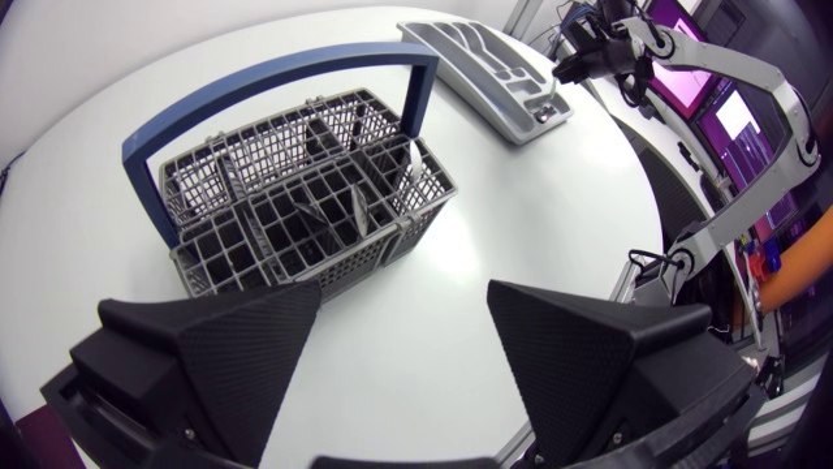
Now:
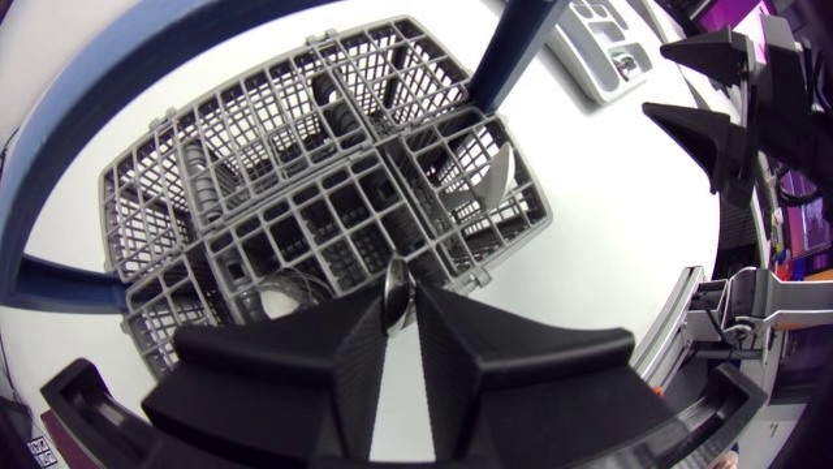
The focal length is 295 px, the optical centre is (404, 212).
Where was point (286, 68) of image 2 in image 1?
[295, 116]
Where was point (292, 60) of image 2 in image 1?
[298, 111]
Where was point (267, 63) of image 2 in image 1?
[283, 112]
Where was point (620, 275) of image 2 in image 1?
[555, 268]
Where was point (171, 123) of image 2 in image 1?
[222, 139]
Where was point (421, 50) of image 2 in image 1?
[372, 107]
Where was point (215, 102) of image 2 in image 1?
[252, 130]
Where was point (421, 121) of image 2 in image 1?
[373, 142]
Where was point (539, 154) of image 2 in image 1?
[467, 184]
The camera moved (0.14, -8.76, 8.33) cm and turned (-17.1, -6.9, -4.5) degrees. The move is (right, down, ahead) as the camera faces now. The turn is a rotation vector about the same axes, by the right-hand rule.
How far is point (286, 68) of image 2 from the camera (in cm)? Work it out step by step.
In image 1: (295, 116)
Lens distortion: too large to triangulate
Depth ≈ 13.7 cm
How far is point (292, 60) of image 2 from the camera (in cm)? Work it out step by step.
In image 1: (298, 111)
Lens distortion: too large to triangulate
Depth ≈ 13.3 cm
